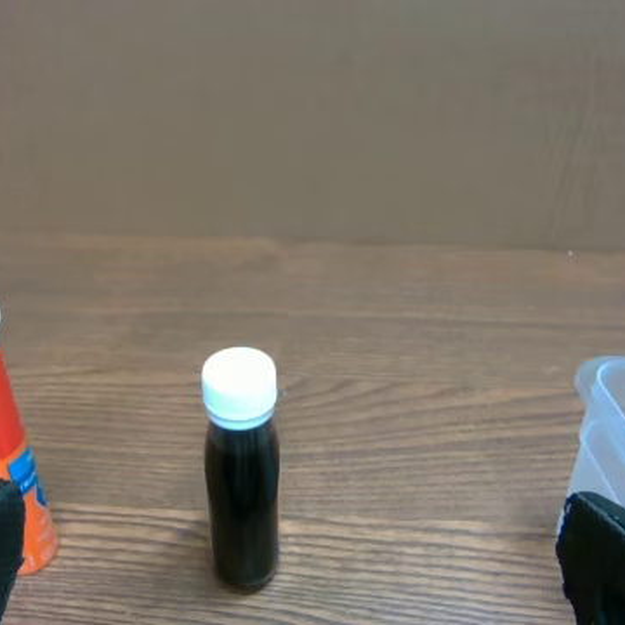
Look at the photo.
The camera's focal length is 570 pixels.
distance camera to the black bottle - 22.0 centimeters
